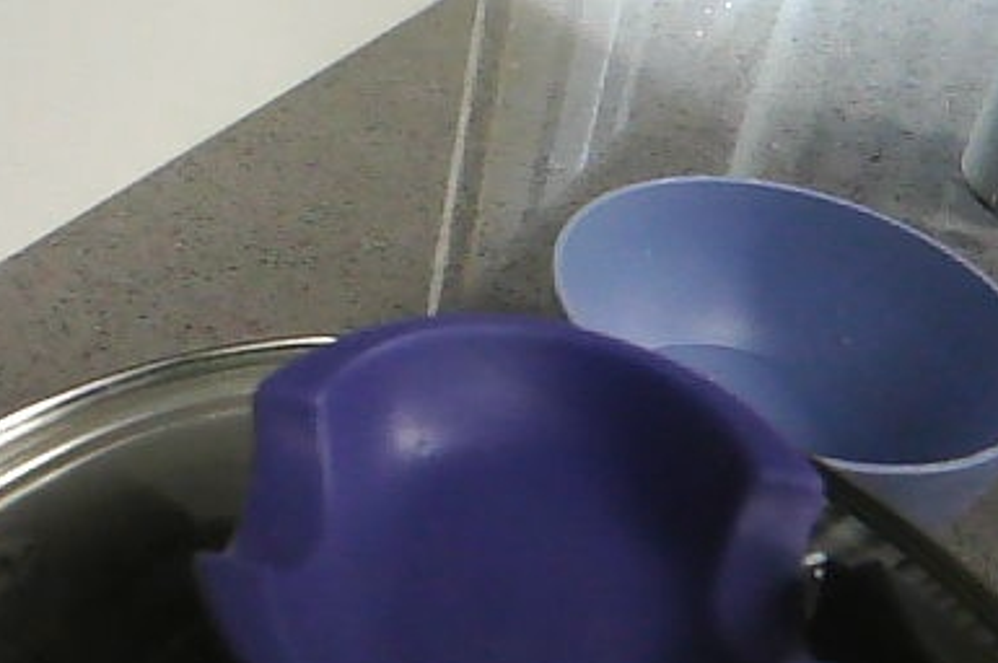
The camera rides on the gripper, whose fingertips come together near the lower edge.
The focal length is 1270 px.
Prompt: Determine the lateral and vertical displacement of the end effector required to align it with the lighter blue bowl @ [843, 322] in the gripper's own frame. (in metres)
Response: 0.144 to the right, 0.099 down

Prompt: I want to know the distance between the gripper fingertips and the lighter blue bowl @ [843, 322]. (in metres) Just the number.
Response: 0.358

